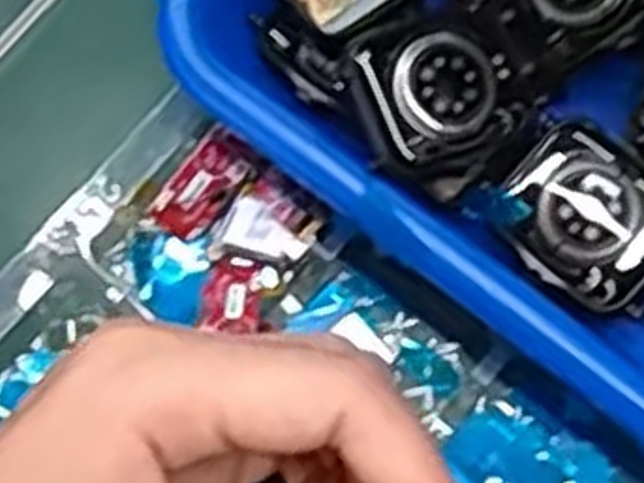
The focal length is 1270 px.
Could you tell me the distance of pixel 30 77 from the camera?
34.2 cm

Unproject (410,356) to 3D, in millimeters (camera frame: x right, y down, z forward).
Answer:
(22, 28, 311)

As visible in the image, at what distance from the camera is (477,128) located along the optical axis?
290 millimetres

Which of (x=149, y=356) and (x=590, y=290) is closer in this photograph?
(x=149, y=356)

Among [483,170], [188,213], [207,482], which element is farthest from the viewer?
[188,213]

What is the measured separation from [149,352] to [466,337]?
4.30 inches

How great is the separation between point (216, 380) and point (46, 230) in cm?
11.2

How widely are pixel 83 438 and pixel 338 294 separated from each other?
0.112 meters

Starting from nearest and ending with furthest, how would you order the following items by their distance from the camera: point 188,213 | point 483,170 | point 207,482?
point 207,482 → point 483,170 → point 188,213

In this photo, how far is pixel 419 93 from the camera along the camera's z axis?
28.6cm

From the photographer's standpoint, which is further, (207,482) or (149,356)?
(207,482)

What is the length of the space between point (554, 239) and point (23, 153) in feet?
0.454

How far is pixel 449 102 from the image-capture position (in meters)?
0.288

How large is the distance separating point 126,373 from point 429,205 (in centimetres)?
10.2

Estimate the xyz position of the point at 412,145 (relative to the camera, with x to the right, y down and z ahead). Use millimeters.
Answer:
(20, -22, 287)

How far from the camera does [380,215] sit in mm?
285

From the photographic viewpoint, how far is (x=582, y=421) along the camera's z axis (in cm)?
29.9

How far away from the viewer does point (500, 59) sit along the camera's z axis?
0.294m

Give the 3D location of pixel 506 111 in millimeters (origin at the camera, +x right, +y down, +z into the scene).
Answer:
(43, -30, 291)

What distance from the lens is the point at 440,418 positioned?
307 mm

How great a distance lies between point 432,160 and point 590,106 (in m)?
0.047

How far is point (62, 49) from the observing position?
345mm

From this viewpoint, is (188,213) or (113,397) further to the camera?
(188,213)
